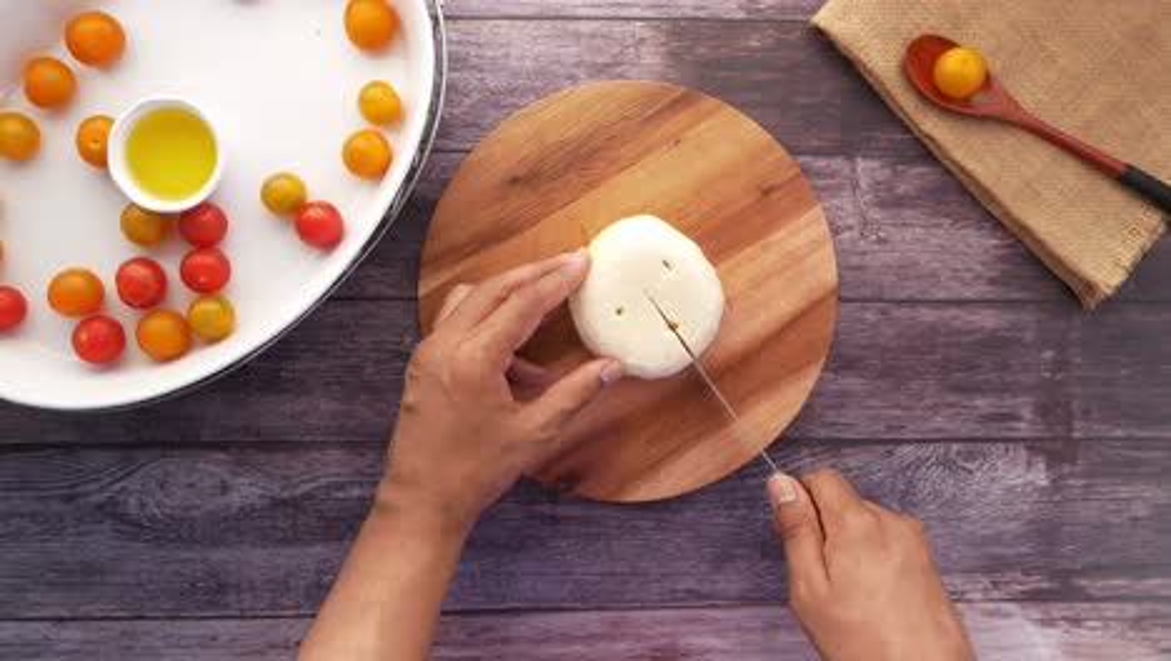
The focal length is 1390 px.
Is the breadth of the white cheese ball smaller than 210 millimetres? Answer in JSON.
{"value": true}

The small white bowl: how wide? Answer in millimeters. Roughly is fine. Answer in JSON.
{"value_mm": 67}

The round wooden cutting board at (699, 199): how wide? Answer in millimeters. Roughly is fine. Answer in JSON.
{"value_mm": 253}

